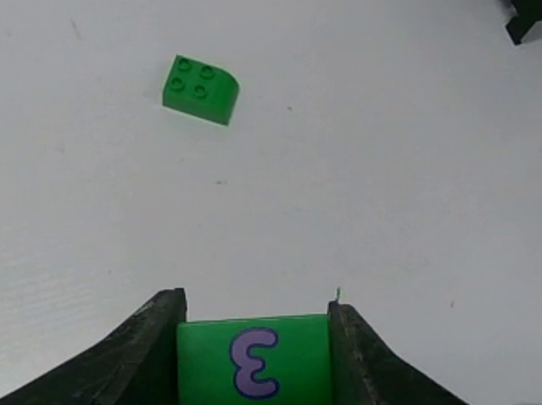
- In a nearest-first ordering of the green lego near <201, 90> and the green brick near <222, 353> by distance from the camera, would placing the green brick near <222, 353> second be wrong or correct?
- wrong
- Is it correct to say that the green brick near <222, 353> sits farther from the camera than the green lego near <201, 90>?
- no
